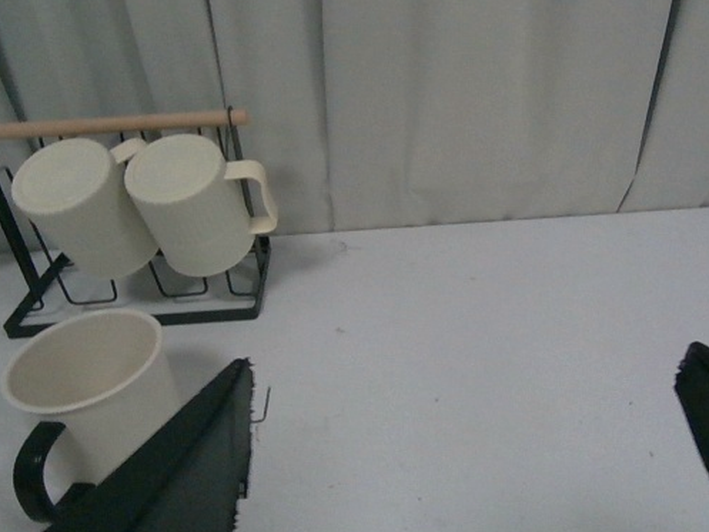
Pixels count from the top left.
Query: Figure out whether the cup near (83, 380) lies left or right of the hand.
Result: Left.
Query: From the hand camera, give the cup near (83, 380)'s vertical offset from the gripper centerline. Roughly is fine.
Result: Down: 22 centimeters.
Query: Estimate depth: the cup near (83, 380). Roughly is fine.
Result: 40 centimeters.
